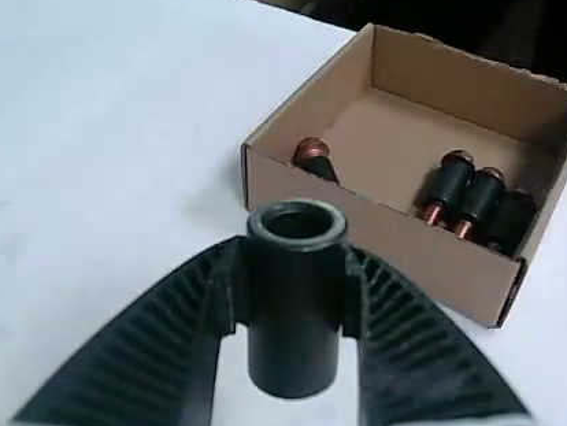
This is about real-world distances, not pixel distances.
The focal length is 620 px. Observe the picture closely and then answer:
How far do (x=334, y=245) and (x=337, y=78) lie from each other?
0.28 meters

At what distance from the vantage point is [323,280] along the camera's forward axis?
0.12 metres

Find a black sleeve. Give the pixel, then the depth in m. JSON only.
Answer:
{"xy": [296, 344], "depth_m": 0.131}

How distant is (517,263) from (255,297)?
0.584 ft

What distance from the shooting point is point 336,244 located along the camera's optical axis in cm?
12.2

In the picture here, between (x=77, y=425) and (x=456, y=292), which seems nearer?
(x=77, y=425)

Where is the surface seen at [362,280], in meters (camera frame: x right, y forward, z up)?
(0.015, 0.120, -0.013)

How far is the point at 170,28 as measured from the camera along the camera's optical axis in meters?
0.49

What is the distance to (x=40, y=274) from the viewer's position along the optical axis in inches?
12.76

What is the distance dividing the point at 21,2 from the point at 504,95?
0.40 meters

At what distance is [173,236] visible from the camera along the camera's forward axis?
0.34m

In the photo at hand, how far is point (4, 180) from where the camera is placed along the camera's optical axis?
0.37m

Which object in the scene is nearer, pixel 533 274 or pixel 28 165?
pixel 533 274

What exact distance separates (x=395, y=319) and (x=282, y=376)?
37 millimetres

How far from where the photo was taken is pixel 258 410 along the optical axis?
275 millimetres

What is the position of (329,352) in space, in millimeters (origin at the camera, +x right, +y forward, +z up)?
(10, 136, -30)

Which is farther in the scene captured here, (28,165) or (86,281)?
(28,165)

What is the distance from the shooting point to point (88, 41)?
0.48 meters
